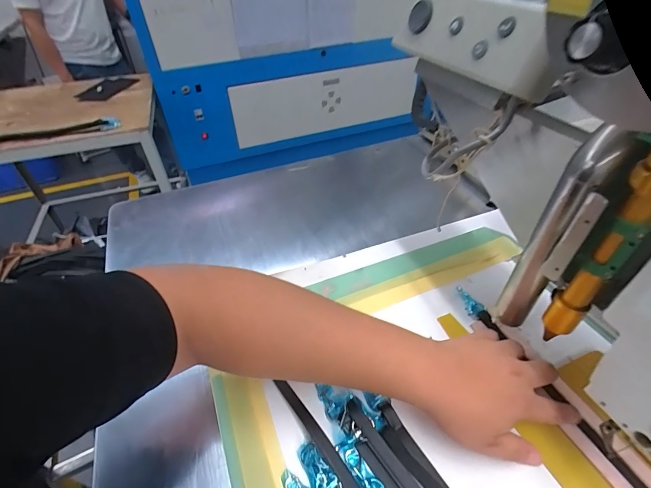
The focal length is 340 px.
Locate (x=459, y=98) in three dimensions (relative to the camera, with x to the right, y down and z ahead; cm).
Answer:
(14.4, -15.7, 37.7)

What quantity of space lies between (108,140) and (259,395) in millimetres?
1143

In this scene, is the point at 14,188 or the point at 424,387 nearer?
the point at 424,387

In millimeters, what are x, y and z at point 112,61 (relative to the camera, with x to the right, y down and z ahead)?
(-1071, -914, 1726)

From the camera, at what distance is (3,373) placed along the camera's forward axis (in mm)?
227

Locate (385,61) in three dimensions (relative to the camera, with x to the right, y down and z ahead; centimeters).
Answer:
(28.8, -88.0, 169.2)

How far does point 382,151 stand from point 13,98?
1.555 metres

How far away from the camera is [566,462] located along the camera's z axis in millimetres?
320

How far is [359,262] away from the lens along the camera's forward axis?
20.37 inches

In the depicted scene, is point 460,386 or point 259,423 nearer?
point 460,386

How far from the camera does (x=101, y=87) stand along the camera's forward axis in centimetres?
149.4

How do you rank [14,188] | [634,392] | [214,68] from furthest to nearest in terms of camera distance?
[14,188], [214,68], [634,392]

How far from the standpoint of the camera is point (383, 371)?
296 mm

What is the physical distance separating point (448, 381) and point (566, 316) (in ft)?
0.404

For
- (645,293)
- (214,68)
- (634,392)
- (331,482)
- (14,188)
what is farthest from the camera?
(14,188)

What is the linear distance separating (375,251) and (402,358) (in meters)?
0.251

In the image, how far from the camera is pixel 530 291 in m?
0.337

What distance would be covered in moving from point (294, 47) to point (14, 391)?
1.643 metres

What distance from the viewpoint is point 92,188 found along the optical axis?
201.9 centimetres

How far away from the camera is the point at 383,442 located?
32.6 cm

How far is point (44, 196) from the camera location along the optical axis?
1865mm

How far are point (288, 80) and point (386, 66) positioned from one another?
1.697 feet

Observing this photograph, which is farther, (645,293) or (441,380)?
(441,380)
